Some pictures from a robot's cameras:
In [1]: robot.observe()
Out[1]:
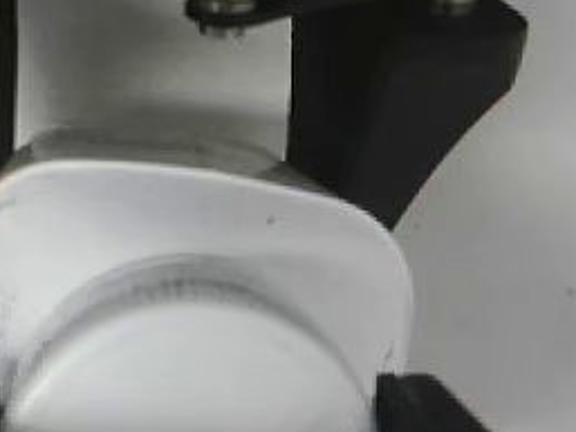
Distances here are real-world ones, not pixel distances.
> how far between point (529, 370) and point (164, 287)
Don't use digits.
Six inches.
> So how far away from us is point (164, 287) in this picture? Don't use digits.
Four inches.
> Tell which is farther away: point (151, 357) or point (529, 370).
Point (529, 370).
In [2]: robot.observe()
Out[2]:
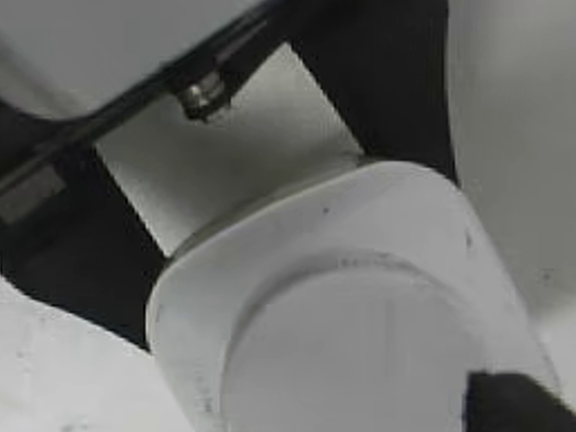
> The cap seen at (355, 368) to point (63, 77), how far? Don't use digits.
Two inches.
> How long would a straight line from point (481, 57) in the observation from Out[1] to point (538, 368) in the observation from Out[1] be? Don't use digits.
Four inches.
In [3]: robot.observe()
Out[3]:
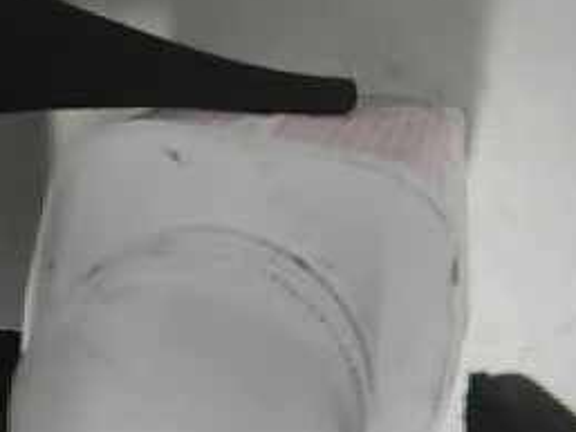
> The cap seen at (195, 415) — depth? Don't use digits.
Five inches.
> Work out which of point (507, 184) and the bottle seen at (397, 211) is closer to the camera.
The bottle seen at (397, 211).
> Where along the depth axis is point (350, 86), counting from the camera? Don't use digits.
Seven inches.
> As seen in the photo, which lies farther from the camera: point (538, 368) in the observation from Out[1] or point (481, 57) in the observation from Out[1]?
Point (538, 368) in the observation from Out[1].
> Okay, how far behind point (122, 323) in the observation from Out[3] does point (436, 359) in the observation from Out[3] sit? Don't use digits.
One inch.
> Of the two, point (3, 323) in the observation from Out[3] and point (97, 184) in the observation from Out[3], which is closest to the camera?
Point (97, 184) in the observation from Out[3].
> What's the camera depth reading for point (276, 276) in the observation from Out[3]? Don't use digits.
Five inches.
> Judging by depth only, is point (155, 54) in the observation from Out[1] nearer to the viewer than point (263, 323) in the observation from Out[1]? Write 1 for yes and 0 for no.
0
